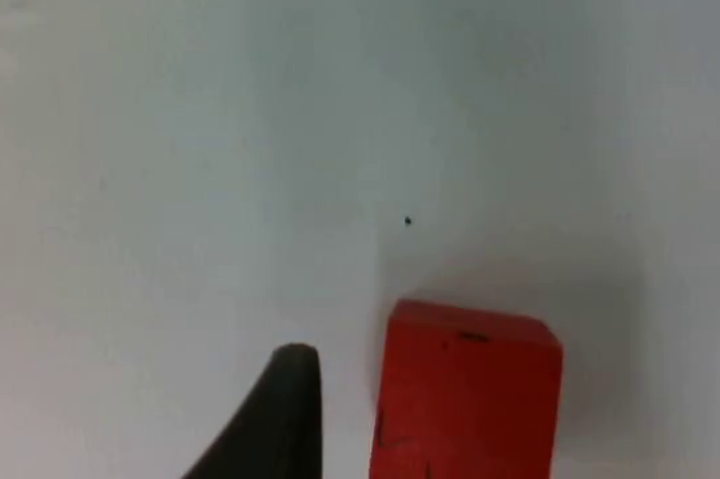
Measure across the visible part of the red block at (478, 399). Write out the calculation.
Real span ~ 4.9 cm
Opposite edges: (381, 388), (556, 409)
Span in pixels = sqrt((556 - 381)**2 + (409 - 388)**2) = 176 px
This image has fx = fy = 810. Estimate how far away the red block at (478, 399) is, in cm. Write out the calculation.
Distance = focal length * real span / span in pixels = 810 * 4.9 / 176 = 22.6 cm
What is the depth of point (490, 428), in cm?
22.8
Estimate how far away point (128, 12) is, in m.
0.29
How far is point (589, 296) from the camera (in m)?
0.27
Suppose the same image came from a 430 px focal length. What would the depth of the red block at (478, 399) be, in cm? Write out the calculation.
Distance = focal length * real span / span in pixels = 430 * 4.9 / 176 = 12.0 cm
